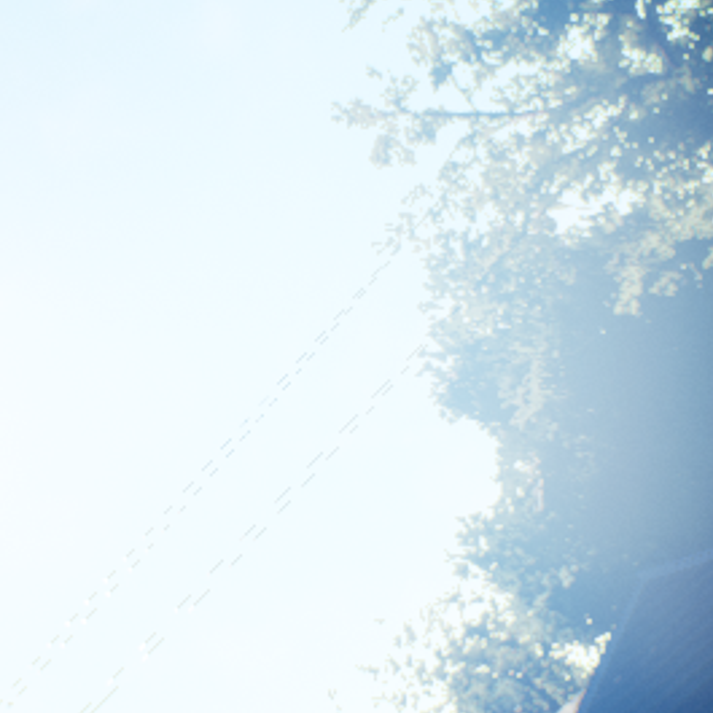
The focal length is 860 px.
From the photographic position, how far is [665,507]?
39354mm

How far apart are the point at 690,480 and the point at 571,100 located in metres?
22.9

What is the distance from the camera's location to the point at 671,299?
4503 cm

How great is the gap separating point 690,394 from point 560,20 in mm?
27535

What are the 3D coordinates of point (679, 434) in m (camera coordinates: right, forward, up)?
(14.29, 41.74, -3.64)

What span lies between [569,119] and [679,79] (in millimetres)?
2501

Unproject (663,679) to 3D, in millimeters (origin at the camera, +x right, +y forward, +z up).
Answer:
(6182, 18771, -6725)

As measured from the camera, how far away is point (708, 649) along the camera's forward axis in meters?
18.5

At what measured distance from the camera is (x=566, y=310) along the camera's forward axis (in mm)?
43748

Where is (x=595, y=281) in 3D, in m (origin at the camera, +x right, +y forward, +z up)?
(11.27, 44.41, 3.60)

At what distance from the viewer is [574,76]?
58.6 feet

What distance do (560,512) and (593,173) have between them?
24874 millimetres

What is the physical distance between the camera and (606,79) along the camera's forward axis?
18.1 metres

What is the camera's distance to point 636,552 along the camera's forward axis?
1755 inches

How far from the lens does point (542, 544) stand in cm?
4054

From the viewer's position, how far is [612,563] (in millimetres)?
46747
